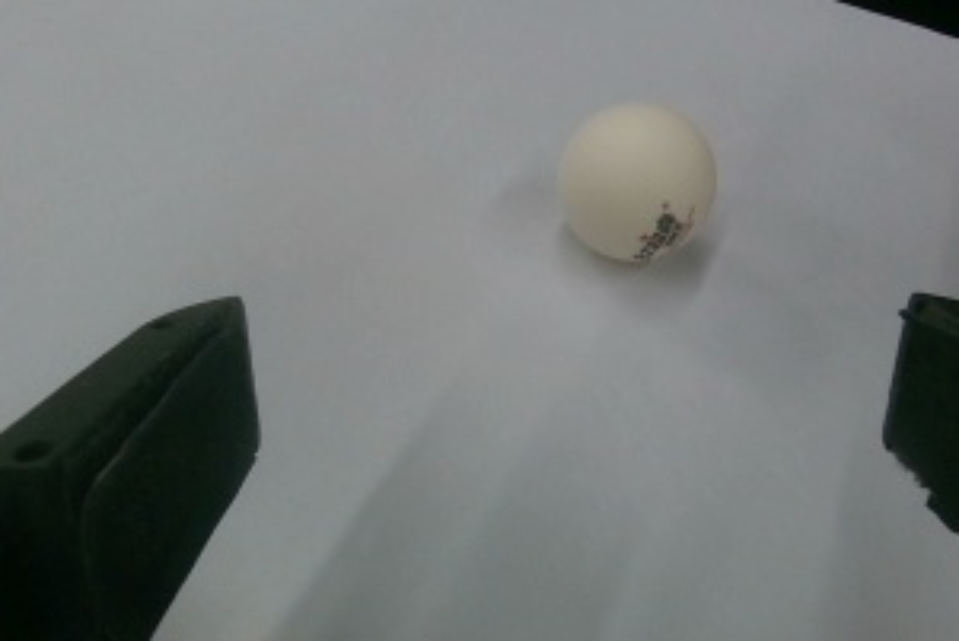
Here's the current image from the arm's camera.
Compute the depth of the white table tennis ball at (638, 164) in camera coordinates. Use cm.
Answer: ~15.8 centimeters
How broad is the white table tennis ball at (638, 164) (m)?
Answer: ~0.038 meters
